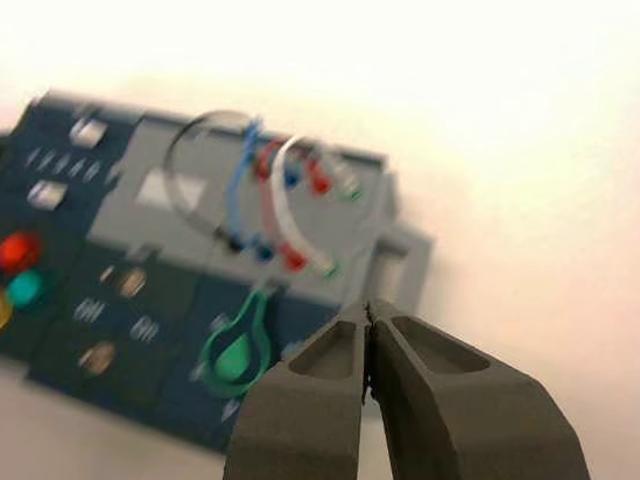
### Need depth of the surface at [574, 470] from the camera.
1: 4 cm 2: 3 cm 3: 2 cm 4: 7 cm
4

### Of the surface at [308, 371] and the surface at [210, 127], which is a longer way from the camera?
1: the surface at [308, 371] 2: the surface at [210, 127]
2

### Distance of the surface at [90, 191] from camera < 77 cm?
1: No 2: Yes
2

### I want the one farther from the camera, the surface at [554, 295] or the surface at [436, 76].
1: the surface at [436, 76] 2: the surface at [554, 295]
1

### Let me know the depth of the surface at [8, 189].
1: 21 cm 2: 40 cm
2

